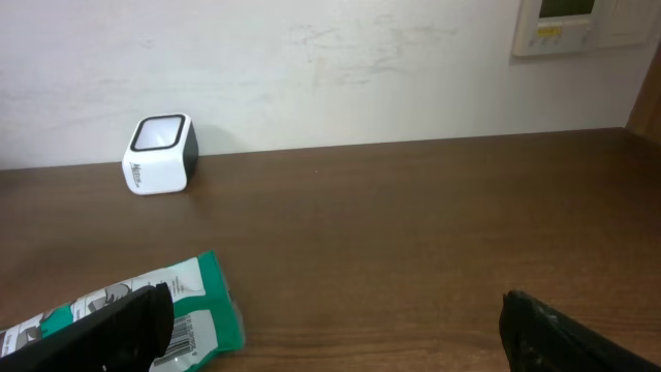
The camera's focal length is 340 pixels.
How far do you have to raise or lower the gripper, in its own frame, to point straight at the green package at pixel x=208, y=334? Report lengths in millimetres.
Down: 152 mm
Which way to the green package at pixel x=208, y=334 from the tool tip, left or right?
Left
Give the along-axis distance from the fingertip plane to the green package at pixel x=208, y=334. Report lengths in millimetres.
124 mm
